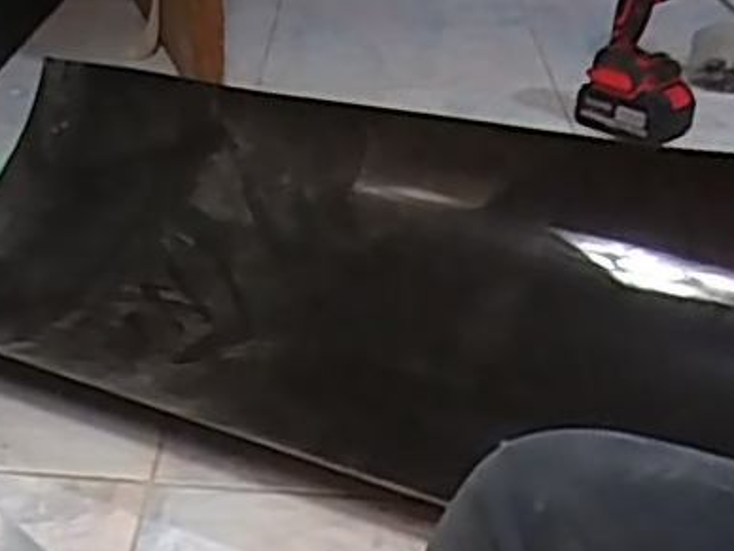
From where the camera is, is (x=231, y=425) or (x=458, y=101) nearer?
(x=231, y=425)

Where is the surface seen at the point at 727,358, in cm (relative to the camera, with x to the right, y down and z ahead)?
(26.4, 6.0, 85.2)

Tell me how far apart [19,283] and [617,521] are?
2.071 ft

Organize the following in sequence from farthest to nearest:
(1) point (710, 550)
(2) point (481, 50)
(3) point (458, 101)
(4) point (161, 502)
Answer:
(2) point (481, 50) > (3) point (458, 101) > (4) point (161, 502) > (1) point (710, 550)

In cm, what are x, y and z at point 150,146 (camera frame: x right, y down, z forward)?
(-20.8, -12.3, 99.5)

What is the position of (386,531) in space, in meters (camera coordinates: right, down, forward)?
(0.010, 0.169, 0.731)

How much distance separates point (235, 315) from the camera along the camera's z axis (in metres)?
0.89

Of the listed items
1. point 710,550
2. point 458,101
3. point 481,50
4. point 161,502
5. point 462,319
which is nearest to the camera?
point 710,550

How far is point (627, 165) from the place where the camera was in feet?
2.91

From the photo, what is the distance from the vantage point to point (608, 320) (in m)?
0.85

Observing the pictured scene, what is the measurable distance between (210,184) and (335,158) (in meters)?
0.12

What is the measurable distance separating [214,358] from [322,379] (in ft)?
0.28

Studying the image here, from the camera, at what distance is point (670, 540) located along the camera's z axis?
1.367ft

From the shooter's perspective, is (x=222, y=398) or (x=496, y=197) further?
(x=496, y=197)

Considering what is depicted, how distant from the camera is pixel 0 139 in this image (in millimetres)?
1273

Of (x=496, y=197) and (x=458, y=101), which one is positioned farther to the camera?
(x=458, y=101)

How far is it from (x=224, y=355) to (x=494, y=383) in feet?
0.69

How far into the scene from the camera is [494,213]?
0.90m

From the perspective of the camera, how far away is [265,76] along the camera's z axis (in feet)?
4.88

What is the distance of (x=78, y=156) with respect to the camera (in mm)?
1010

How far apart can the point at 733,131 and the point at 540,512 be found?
1.07 meters

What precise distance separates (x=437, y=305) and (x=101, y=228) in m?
0.33

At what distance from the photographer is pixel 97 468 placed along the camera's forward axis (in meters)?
0.76
